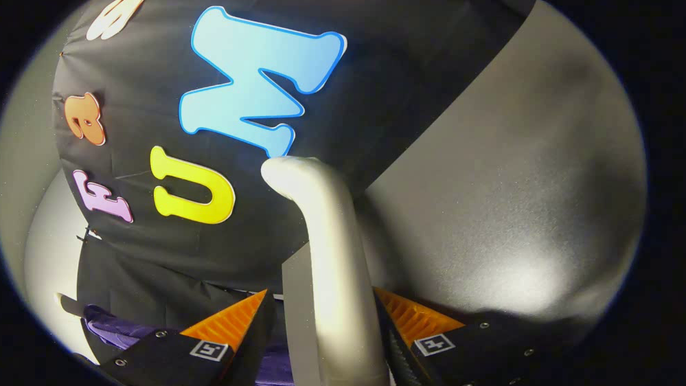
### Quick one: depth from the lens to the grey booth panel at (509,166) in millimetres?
About 107 millimeters from the camera.

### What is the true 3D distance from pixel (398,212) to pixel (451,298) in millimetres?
Roughly 92 millimeters.

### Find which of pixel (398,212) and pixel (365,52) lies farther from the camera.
Farther: pixel (365,52)

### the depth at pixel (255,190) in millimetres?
Somewhere near 611 millimeters.

